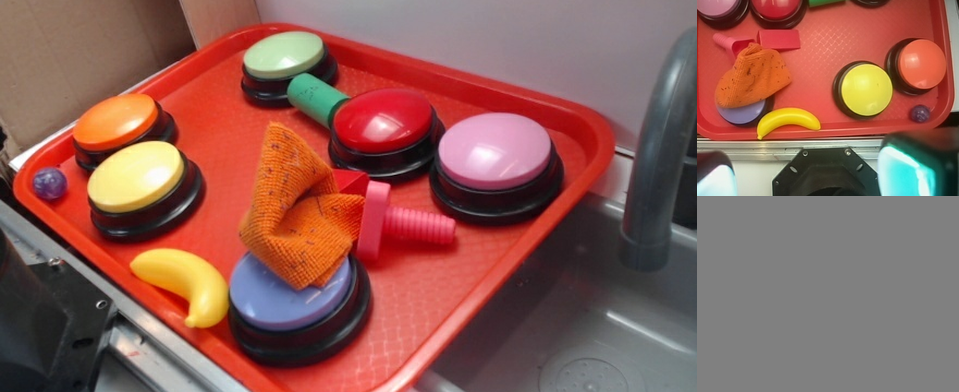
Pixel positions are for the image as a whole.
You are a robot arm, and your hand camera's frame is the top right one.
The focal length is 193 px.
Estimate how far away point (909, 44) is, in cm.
26.6
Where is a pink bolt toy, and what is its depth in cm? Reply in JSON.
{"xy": [728, 42], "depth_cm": 25.8}
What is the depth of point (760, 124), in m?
0.269
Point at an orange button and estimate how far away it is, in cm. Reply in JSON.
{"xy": [920, 64], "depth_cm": 26.3}
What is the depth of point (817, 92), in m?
0.291
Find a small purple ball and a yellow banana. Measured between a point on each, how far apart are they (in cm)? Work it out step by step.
Small purple ball: pixel (919, 113), depth ≈ 28.0 cm
Yellow banana: pixel (788, 120), depth ≈ 27.4 cm
Difference in the image plane ≈ 19.4 cm
Depth difference = 28.0 - 27.4 = 0.6 cm
Straight-line distance = √(difference in the image plane² + depth difference²) = √(19.4² + 0.6²) = 19.4 cm
